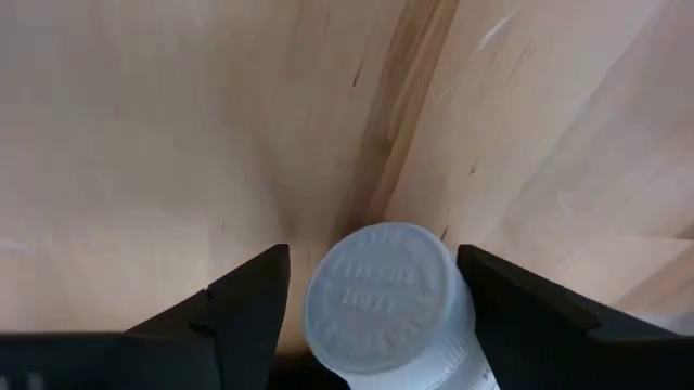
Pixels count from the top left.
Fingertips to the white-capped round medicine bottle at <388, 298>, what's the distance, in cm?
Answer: It measures 2.5 centimeters.
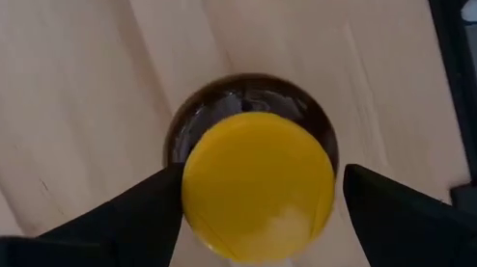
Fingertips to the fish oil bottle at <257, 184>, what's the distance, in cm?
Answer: It measures 1.5 centimeters.
